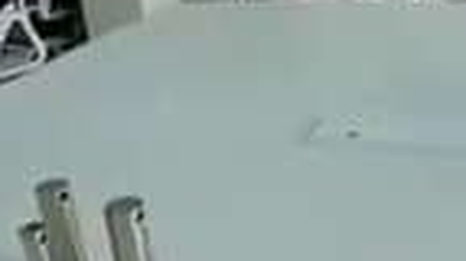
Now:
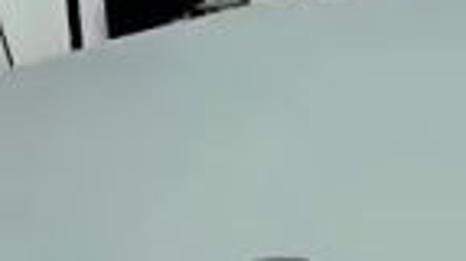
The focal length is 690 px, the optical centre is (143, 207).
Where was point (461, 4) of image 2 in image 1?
[154, 47]
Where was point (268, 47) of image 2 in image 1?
[22, 111]
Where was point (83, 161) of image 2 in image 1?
out of view
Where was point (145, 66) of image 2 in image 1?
out of view
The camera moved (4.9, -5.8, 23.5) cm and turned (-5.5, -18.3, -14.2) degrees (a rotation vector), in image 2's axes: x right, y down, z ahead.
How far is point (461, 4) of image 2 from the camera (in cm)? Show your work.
Same point in image 1: (154, 47)
Lens distortion: too large to triangulate
Depth: about 60.8 cm
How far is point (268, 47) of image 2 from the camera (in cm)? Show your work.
Same point in image 1: (22, 111)
Lens distortion: too large to triangulate
Depth: about 49.8 cm
